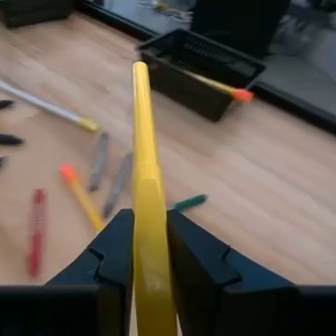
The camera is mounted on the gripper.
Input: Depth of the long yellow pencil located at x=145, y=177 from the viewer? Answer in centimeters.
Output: 10.8
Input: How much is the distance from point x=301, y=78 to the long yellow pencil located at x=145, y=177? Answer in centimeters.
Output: 254.5
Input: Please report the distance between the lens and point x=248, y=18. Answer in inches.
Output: 84.0
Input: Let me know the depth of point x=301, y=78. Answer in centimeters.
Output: 237.0
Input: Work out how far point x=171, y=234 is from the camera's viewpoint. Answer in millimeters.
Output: 93
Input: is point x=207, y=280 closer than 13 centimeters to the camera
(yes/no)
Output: Yes.
